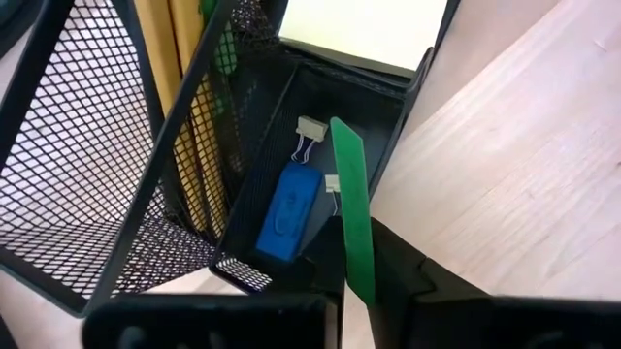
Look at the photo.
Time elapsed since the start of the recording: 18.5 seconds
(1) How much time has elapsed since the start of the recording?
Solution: 18.5 seconds
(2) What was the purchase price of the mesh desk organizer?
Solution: The price of the organizer cannot be determined from the photo.
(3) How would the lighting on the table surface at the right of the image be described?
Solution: The table surface at the right is brightly lit.
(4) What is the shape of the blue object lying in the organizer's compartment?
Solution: Roughly rectangular, with rounded corners
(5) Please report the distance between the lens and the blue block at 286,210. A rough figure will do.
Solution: Depth: 16 centimetres.
